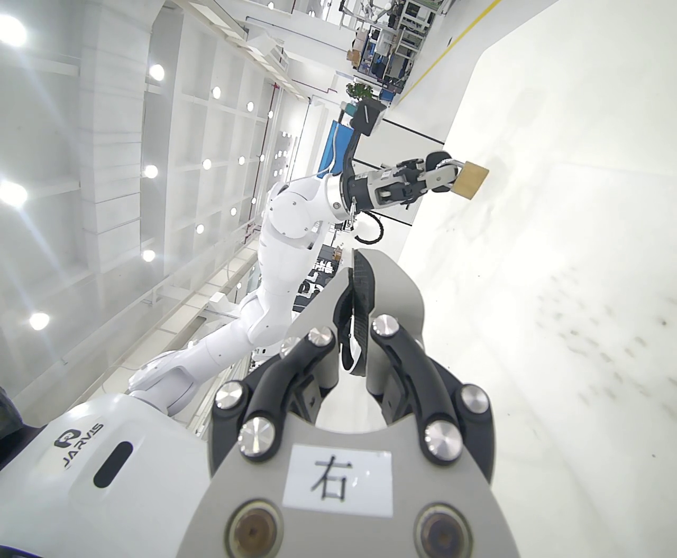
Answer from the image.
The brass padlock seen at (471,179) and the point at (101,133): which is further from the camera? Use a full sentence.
Of the two, the brass padlock seen at (471,179) and the point at (101,133), the farther is the point at (101,133).

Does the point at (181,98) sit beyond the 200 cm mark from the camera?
Yes

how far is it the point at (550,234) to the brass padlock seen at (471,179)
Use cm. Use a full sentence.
The point at (550,234) and the brass padlock seen at (471,179) are 18 cm apart.

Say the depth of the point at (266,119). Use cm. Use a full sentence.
The distance between the lens and the point at (266,119) is 616 cm.

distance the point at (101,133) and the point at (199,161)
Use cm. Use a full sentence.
Taking depth into account, the point at (101,133) and the point at (199,161) are 178 cm apart.

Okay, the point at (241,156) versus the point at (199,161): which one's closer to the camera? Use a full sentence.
Between the point at (199,161) and the point at (241,156), the nearer to the camera turns out to be the point at (199,161).

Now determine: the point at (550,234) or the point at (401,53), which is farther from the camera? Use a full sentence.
Given the point at (550,234) and the point at (401,53), the farther one from the lens is the point at (401,53).

